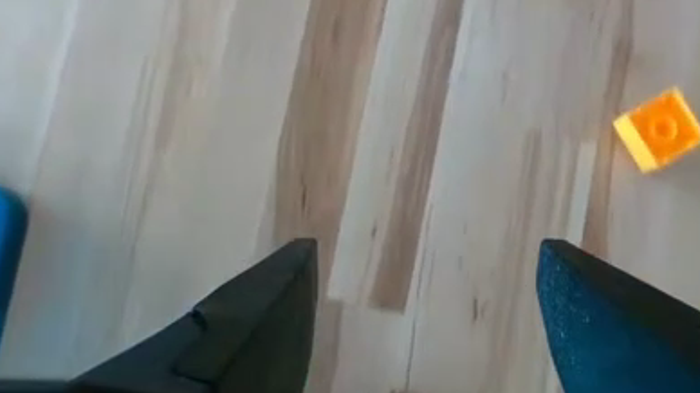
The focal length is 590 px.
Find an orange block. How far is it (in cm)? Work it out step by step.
Location: (659, 128)
Opposite edges: (627, 150), (691, 112)
Span in the image = sqrt((691 - 627)^2 + (150 - 112)^2) = 74 px
Physical span: about 3.8 cm
Distance from the camera = focal length * physical span / span in the image = 590 * 3.8 / 74 = 30.3 cm
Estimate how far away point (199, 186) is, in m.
0.331
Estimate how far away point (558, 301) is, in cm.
9.7
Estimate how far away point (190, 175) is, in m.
0.332
